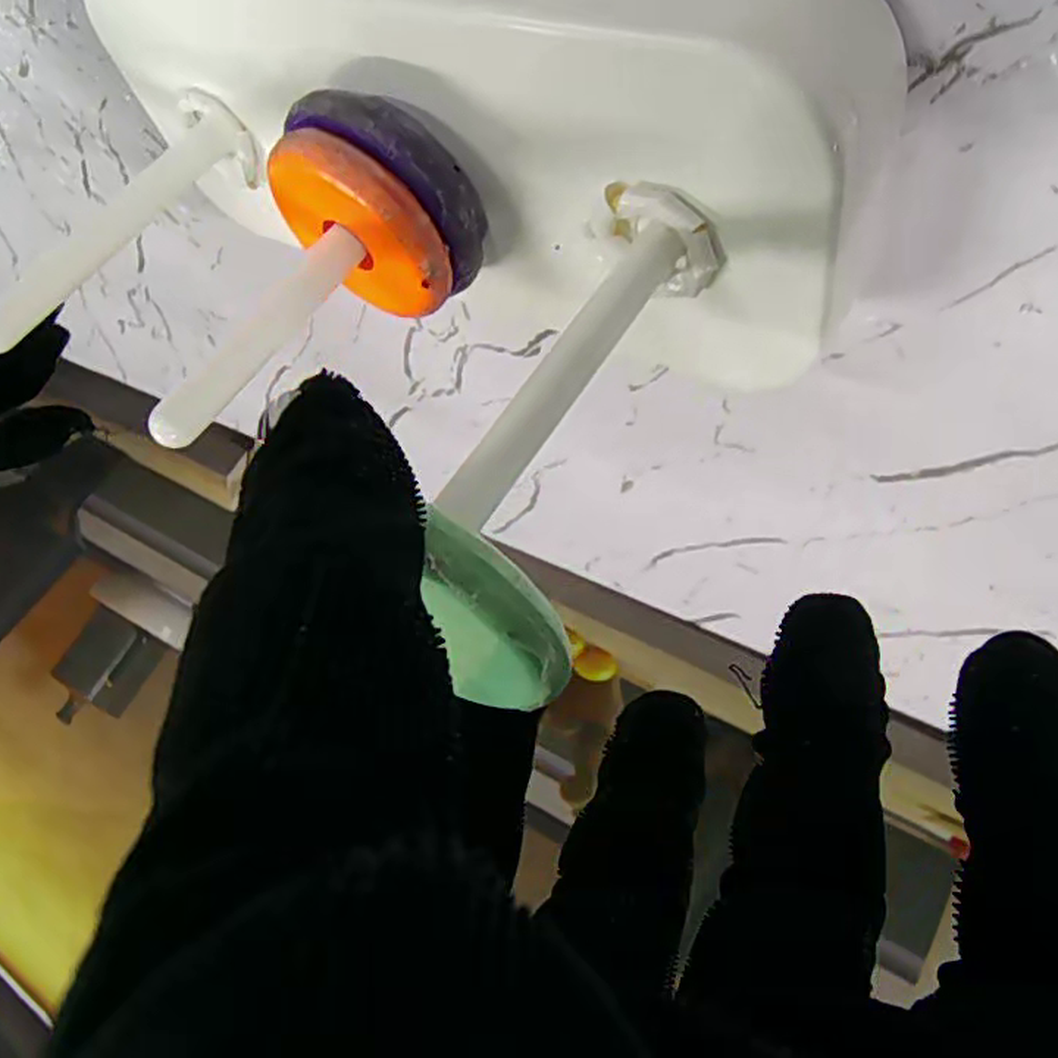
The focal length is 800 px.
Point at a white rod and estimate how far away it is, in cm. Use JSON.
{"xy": [207, 391], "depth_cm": 17.3}
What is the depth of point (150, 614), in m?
0.86
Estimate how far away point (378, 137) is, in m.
0.17
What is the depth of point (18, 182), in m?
0.46
